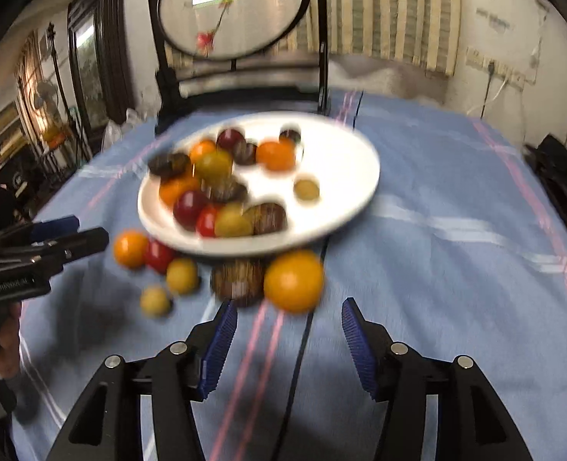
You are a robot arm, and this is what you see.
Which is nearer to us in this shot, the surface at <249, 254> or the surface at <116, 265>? The surface at <249, 254>.
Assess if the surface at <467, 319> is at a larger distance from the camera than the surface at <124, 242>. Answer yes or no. No.
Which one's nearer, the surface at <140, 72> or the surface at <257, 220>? The surface at <257, 220>.
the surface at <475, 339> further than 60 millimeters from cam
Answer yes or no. Yes.
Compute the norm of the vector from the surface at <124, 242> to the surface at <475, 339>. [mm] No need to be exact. 291 millimeters.
